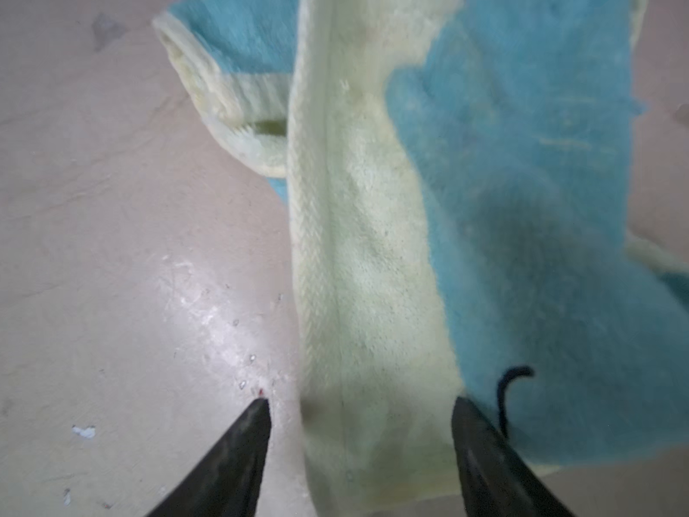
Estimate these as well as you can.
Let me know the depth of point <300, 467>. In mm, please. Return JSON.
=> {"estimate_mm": 119}
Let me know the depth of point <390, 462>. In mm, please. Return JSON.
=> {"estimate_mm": 106}
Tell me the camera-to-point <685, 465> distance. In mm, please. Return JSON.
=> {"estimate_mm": 107}
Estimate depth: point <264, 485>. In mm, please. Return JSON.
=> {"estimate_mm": 119}
